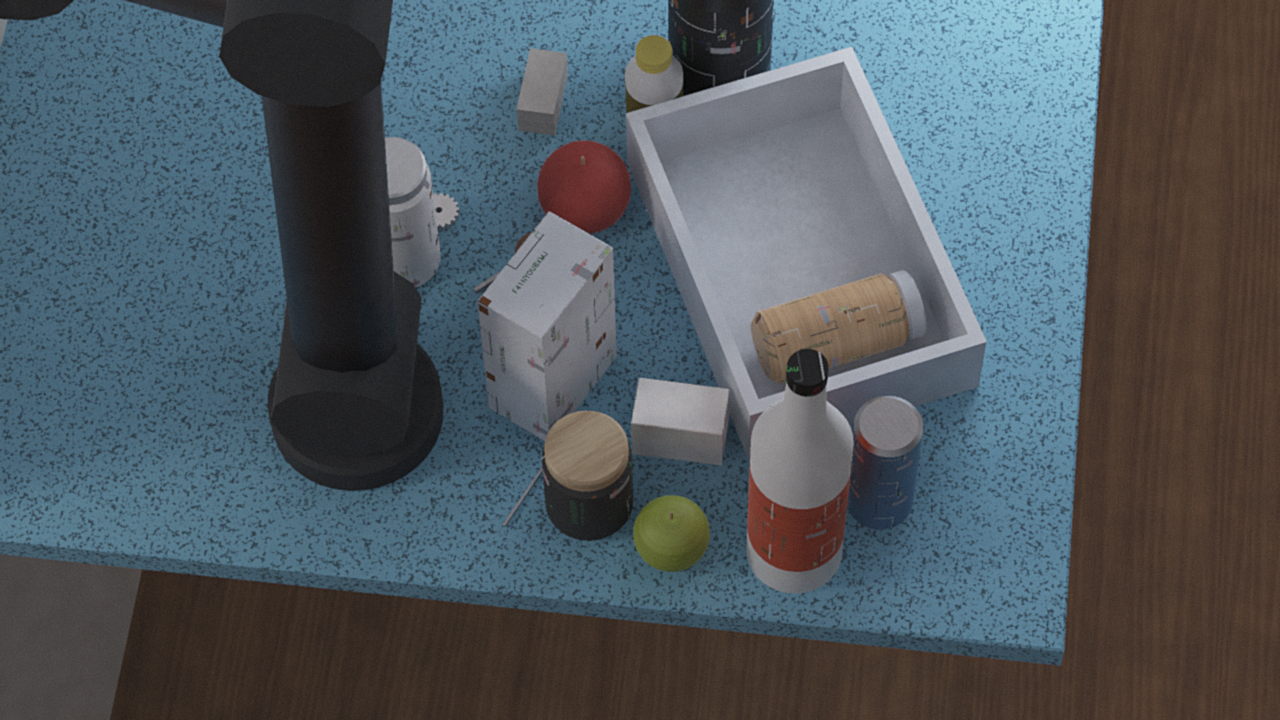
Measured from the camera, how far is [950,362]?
2557mm

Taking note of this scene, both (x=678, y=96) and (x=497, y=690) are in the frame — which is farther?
(x=497, y=690)

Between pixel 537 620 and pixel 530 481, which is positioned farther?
pixel 537 620

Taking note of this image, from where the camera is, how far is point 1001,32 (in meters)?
2.782

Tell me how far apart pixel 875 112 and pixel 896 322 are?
0.189m

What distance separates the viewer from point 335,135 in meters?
2.167

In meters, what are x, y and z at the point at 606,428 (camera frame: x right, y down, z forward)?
(-0.026, 0.053, 2.484)

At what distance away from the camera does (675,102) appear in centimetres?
266.1

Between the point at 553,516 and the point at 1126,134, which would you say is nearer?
the point at 553,516

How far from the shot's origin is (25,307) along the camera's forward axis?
2.659 meters

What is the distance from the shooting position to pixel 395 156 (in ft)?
8.371

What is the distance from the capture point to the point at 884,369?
8.321 feet

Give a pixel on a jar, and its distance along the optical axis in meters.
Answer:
[840, 323], 2.573 meters

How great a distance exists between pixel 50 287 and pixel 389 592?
1.303 feet

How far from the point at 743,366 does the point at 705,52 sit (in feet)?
0.944

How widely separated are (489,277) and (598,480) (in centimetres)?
27.7

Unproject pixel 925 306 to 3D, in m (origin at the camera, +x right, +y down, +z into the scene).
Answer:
(0.236, -0.044, 2.647)

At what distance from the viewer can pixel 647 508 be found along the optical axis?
2510 millimetres
